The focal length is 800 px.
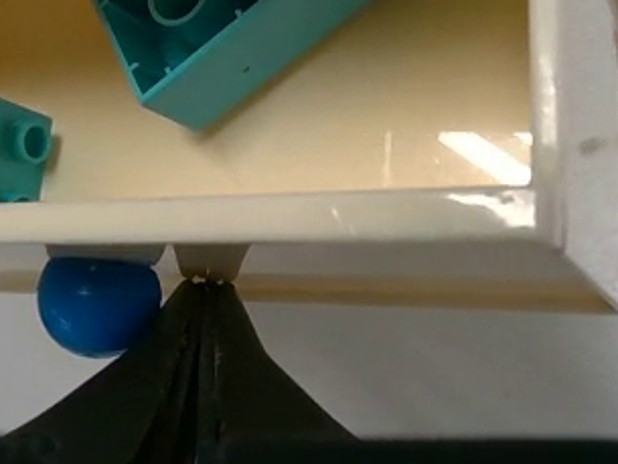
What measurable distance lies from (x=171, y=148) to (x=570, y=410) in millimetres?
172

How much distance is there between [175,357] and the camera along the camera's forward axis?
10.5 centimetres

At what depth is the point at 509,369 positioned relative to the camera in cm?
28.8

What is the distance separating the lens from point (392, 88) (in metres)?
0.165

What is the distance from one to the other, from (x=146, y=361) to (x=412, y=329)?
8.39 inches

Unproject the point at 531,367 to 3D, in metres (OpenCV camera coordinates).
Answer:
(0.077, 0.047, 0.285)

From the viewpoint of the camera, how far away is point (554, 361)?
0.283 metres

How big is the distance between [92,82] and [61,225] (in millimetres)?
100

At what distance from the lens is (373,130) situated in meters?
0.166

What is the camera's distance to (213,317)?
124 mm

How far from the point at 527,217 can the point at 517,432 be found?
0.220 m

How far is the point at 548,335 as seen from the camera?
28.5cm

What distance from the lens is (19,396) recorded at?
1.254ft

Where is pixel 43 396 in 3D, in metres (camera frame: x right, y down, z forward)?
(-0.128, 0.079, 0.375)

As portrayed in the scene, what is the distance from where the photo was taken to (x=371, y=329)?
31.2cm

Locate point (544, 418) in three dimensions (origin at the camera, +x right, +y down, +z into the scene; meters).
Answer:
(0.080, 0.064, 0.281)
